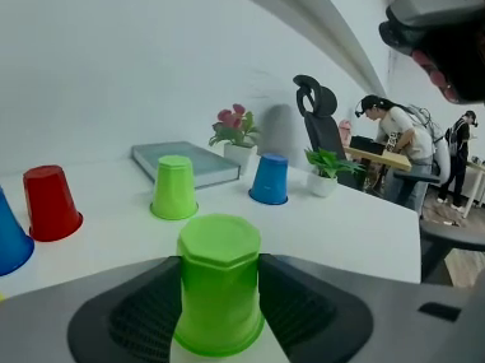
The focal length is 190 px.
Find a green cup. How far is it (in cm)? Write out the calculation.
Position in the image: (175, 194)
Opposite edges: (154, 187), (194, 187)
Size in pixels = 194 - 154 = 40 px
Actual size ≈ 5.3 cm
Distance = focal length * actual size / size in pixels = 190 * 5.3 / 40 = 25.2 cm
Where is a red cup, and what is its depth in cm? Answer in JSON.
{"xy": [56, 219], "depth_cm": 18.1}
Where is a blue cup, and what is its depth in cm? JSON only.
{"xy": [267, 189], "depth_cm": 31.6}
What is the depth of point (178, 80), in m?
0.522
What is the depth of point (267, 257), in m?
0.092
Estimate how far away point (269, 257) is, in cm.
9.1
